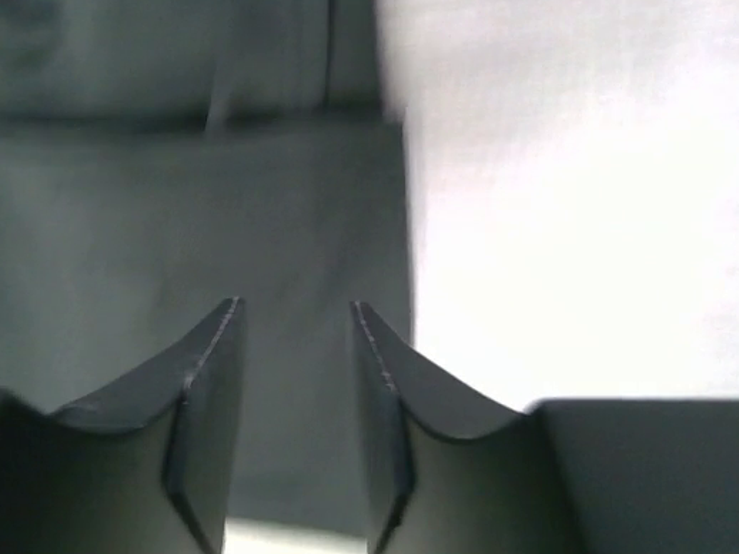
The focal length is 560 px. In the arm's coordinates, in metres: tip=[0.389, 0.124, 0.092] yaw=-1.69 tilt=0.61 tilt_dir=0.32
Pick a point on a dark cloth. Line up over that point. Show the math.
Dark cloth: at (154, 140)
Going straight down, the gripper lands at: (353, 229)
Gap right in the image ≈ -0.079 m
Gap up in the image ≈ 0.032 m
Image right, in the arm's axes = (cos(yaw), sin(yaw)) = (cos(-1.69), sin(-1.69)) = (-0.119, -0.993)
Image up, in the arm's axes = (-sin(yaw), cos(yaw)) = (0.993, -0.119)
Move = gap right × image right + gap up × image up = -0.079 × (-0.119, -0.993) + 0.032 × (0.993, -0.119) = (0.041, 0.075) m
Goal = tip + move = (0.389, 0.124) + (0.041, 0.075) = (0.430, 0.199) m
Length of the move = √(0.041² + 0.075²) = 0.085 m
Lined up already (within 0.02 m)? 0.085 ≥ 0.02, so no
